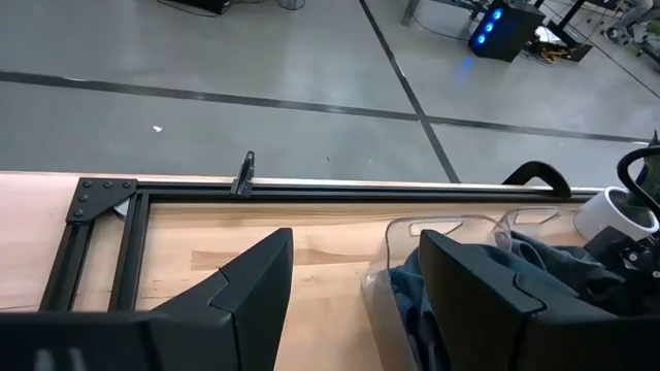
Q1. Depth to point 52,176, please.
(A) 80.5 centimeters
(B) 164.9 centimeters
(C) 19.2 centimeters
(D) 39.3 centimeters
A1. D

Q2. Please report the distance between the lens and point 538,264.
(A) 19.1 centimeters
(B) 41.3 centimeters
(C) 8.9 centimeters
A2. B

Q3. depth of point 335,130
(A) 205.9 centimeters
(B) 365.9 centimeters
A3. A

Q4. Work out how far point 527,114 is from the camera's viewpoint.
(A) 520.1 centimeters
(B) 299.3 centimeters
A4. B

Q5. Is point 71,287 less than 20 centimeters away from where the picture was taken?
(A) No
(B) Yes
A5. A

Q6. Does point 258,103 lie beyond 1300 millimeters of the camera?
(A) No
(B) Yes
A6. B

